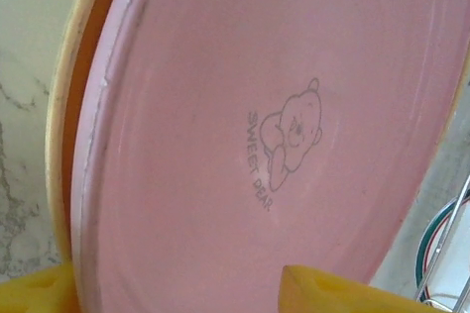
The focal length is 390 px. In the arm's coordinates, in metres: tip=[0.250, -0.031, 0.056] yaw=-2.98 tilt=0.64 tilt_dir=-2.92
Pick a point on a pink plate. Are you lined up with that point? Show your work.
Pink plate: at (276, 75)
Where the gripper would land if it went straight down: (149, 246)
Error right in the image ≈ 0.056 m
Error up in the image ≈ 0.038 m
Image right, in the arm's axes = (cos(yaw), sin(yaw)) = (cos(-2.98), sin(-2.98)) = (-0.987, -0.161)
Image up, in the arm's axes = (-sin(yaw), cos(yaw)) = (0.161, -0.987)
Move = error right × image right + error up × image up = 0.056 × (-0.987, -0.161) + 0.038 × (0.161, -0.987) = (-0.049, -0.047) m
New position = tip + move = (0.250, -0.031) + (-0.049, -0.047) = (0.201, -0.078) m
Distance to move = √((-0.049)² + (-0.047)²) = 0.068 m
Lined up (within 0.02 m)? 0.068 ≥ 0.02, so no
